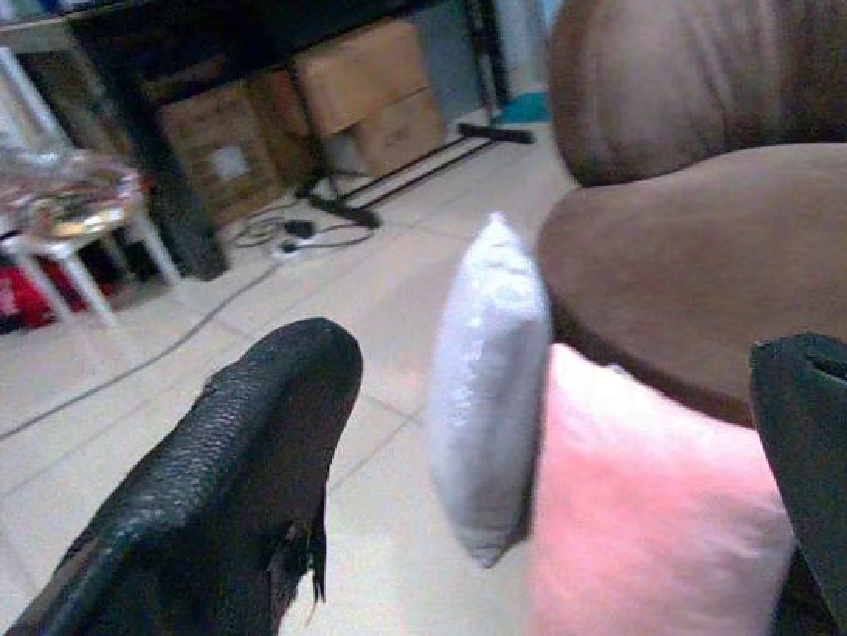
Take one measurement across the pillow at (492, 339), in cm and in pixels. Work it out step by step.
Real span ≈ 44.9 cm
Opposite edges: (467, 550), (506, 225)
Apparent span = √((506 − 467)² + (550 − 225)²) = 327 px
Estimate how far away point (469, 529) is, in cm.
85.2
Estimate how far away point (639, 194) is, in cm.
82.7
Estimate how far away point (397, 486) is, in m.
1.01
